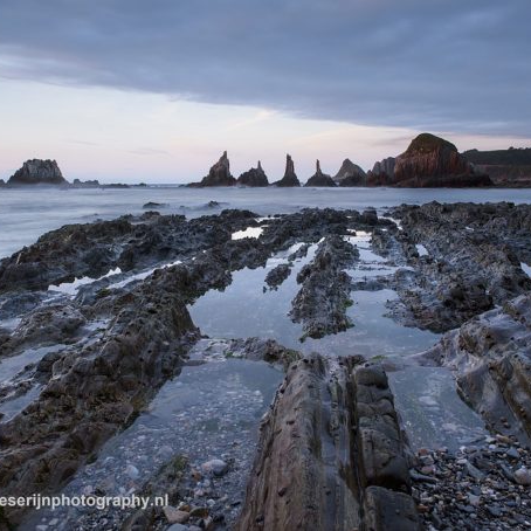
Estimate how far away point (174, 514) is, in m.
4.61
